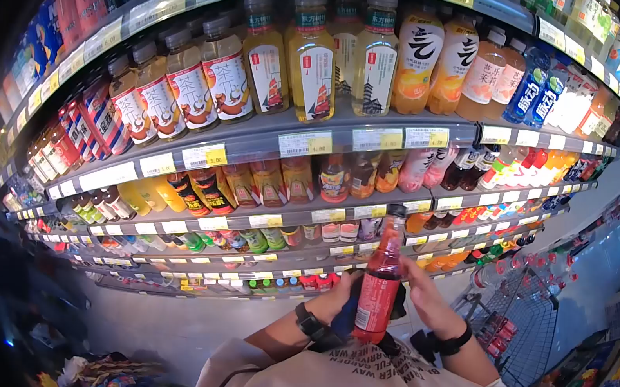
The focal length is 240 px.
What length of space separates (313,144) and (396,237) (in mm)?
192

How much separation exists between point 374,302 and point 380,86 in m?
0.321

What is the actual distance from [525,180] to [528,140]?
12.26 inches

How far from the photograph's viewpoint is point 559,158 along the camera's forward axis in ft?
1.481

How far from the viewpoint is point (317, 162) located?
558 millimetres

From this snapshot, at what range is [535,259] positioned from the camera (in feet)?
3.586

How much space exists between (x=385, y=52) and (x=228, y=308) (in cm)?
159.3

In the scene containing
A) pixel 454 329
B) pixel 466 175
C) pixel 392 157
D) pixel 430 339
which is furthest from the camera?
pixel 466 175

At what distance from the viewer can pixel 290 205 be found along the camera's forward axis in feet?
1.935

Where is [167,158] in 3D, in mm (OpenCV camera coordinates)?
(-260, -63, 378)

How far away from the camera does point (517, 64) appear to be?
262mm

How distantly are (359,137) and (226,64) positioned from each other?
0.783 feet

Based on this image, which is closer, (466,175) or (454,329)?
(454,329)

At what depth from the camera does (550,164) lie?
483 mm

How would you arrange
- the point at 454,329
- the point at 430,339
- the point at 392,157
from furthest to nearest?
the point at 392,157 → the point at 430,339 → the point at 454,329

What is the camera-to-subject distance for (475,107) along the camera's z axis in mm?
361

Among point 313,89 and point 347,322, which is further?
point 347,322

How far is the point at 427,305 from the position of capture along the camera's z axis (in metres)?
0.279

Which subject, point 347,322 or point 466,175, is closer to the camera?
point 347,322

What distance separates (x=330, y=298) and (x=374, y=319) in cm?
7.8

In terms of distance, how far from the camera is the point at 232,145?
38.1 cm

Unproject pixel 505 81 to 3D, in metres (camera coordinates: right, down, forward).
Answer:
(0.341, -0.210, 0.291)

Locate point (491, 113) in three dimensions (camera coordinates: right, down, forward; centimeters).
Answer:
(35.5, -16.6, 36.1)
